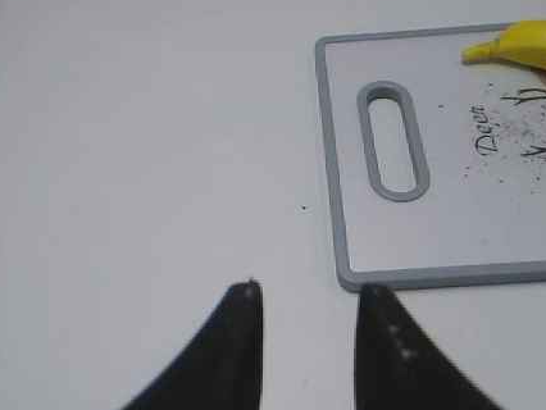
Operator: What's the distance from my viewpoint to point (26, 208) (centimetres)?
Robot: 42.5 centimetres.
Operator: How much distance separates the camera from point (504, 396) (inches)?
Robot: 13.0 inches.
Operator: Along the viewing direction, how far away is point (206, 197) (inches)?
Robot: 16.5 inches.
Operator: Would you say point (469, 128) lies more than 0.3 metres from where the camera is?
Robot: Yes.
